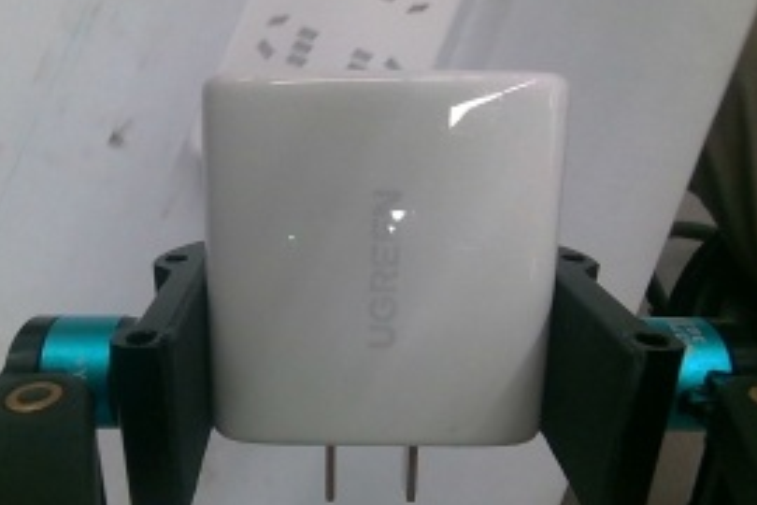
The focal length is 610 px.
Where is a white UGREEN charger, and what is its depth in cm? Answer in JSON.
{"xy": [385, 175], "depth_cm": 8.4}
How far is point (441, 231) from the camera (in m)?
0.086
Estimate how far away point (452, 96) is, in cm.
8.1
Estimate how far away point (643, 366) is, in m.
0.071
